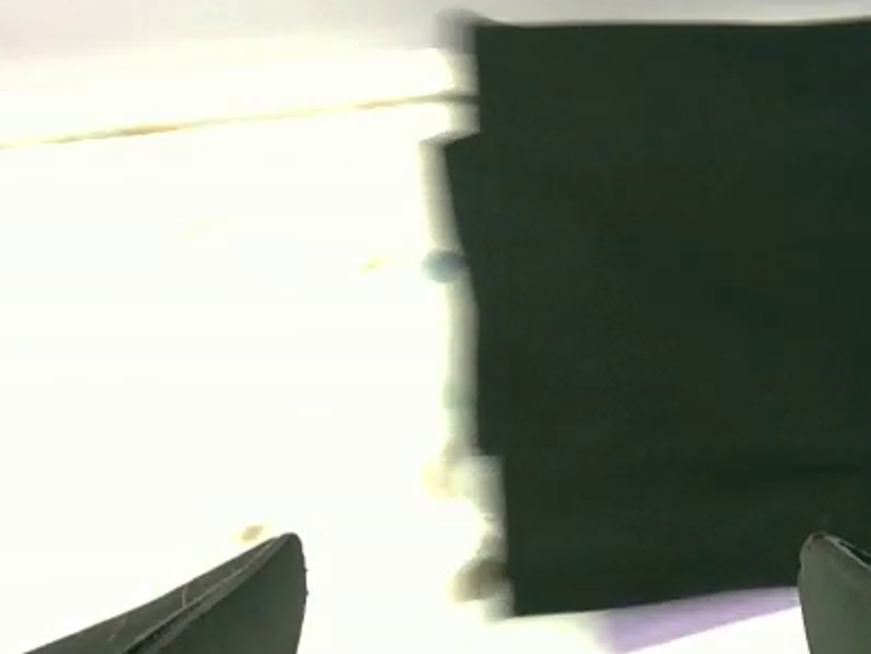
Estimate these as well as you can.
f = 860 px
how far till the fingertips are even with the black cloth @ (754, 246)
21.6 centimetres
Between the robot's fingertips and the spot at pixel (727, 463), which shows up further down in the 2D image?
the robot's fingertips
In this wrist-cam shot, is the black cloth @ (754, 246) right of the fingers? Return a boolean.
true
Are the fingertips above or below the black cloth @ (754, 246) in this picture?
below
